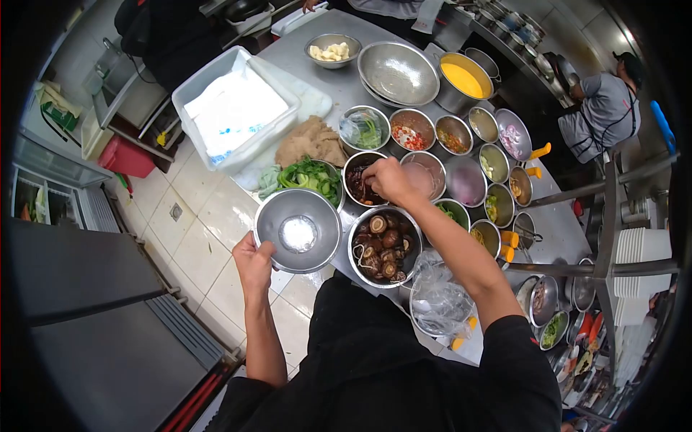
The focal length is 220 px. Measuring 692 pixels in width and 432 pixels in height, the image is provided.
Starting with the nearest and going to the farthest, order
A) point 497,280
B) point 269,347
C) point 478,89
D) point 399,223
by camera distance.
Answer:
point 497,280 → point 269,347 → point 399,223 → point 478,89

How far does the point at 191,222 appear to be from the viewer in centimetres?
120.1

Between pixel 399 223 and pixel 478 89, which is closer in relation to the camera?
pixel 399 223

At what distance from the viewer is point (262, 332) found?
0.321 meters

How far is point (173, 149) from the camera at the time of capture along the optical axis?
119.9cm

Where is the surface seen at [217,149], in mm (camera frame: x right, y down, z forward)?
(-310, -146, 448)

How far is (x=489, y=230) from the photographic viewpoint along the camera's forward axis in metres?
0.525

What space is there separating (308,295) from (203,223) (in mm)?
832

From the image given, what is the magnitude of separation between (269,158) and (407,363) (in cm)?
52.2

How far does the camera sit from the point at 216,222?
1.256 m

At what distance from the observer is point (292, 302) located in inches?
48.44

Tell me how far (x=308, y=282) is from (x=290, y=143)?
98.5cm

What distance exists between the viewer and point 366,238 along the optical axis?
47.2 centimetres

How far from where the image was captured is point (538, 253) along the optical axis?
0.560 metres

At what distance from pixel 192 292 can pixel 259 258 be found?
1.304 metres

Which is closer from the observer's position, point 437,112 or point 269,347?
point 269,347

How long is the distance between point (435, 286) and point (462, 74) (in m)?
0.659

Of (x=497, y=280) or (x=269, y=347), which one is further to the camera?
(x=269, y=347)

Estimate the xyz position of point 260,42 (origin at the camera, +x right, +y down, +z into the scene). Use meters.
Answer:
(-0.609, -1.188, 1.132)

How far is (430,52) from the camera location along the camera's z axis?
44.14 inches

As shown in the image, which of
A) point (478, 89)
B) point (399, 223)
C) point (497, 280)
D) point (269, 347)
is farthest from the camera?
point (478, 89)

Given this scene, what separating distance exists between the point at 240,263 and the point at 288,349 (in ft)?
3.844

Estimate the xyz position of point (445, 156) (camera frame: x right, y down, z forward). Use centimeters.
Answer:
(27.6, -15.5, 56.7)
